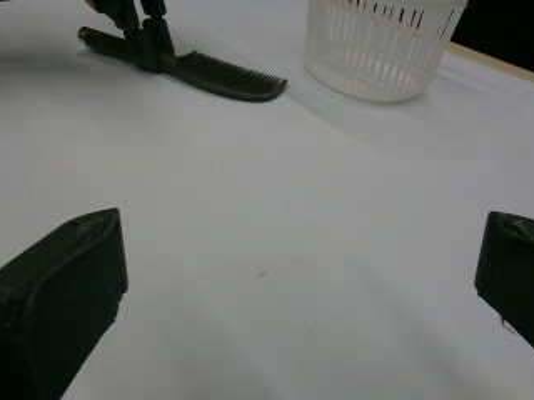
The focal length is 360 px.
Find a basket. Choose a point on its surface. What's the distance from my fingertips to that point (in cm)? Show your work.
Where the fingertips would meet: at (298, 220), depth ≈ 11.2 cm
Basket: at (377, 39), depth ≈ 29.2 cm
Forward = object depth − fingertip depth = 29.2 − 11.2 = 18.0 cm
Right of the fingertips ≈ 7.8 cm
Down from the fingertips ≈ -13.6 cm
Distance = √(forward² + right² + down²) = √(18.0² + 7.8² + (-13.6)²) = 23.9 cm
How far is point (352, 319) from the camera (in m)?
0.172
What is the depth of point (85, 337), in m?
0.069
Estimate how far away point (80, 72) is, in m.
0.343
